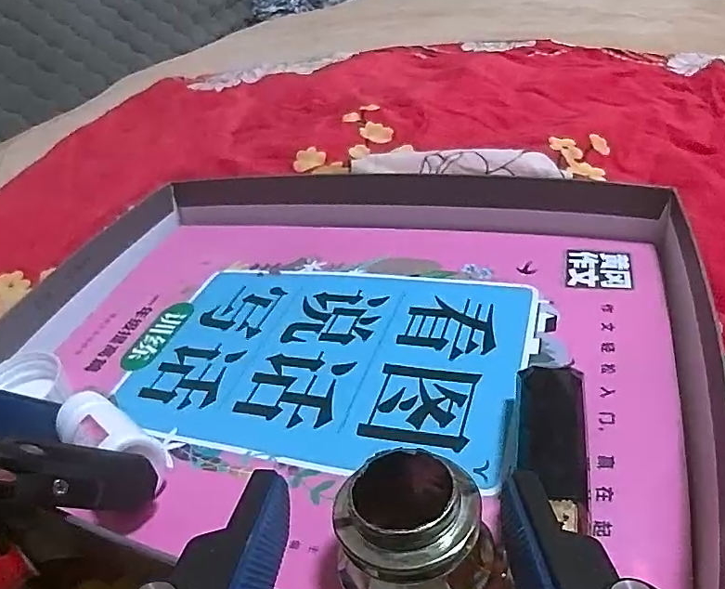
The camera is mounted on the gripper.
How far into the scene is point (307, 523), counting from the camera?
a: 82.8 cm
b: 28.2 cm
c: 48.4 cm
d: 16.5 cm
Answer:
d
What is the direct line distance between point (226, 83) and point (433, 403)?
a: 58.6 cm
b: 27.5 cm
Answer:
a
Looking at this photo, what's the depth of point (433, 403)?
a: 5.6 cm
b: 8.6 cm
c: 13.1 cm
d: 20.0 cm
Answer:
d
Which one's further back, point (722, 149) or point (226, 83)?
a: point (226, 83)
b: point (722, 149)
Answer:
a
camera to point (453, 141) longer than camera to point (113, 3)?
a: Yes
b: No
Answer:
b
